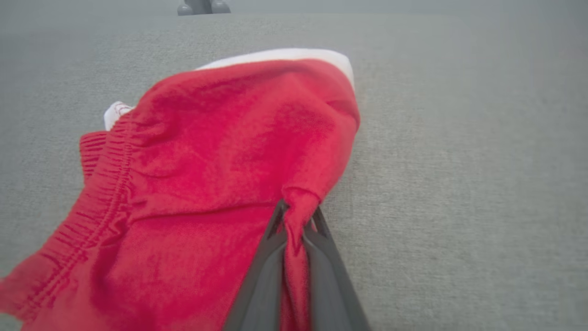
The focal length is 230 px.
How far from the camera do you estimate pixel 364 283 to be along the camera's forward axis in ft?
0.360

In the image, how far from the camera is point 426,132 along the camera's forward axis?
0.500 feet

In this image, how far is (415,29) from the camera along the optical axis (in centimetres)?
21.9

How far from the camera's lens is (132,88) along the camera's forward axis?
183 mm

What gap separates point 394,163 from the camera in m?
0.141

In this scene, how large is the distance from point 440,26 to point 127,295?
0.324 metres

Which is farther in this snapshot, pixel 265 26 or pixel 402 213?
pixel 265 26

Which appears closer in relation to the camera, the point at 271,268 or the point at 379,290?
the point at 271,268

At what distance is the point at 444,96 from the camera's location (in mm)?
169

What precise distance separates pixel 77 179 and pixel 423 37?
11.86 inches

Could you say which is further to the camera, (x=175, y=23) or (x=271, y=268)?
(x=175, y=23)

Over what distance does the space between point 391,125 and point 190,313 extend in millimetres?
158

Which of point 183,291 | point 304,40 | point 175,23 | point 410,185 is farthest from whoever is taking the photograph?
point 175,23

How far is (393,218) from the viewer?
0.408 ft

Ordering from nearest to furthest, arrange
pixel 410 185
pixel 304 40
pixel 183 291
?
pixel 183 291, pixel 410 185, pixel 304 40

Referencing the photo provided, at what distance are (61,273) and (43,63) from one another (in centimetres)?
23.7

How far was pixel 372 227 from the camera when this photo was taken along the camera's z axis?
12.2 cm

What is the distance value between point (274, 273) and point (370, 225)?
0.247ft

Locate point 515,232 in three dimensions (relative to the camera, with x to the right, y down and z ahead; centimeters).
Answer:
(12.0, 3.7, 11.8)

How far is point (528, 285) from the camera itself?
0.346 ft

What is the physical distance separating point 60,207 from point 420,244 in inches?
8.20

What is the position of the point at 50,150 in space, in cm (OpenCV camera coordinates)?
(-17.4, -1.0, 15.5)

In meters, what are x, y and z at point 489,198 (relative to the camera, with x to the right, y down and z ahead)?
(0.113, 0.020, 0.128)
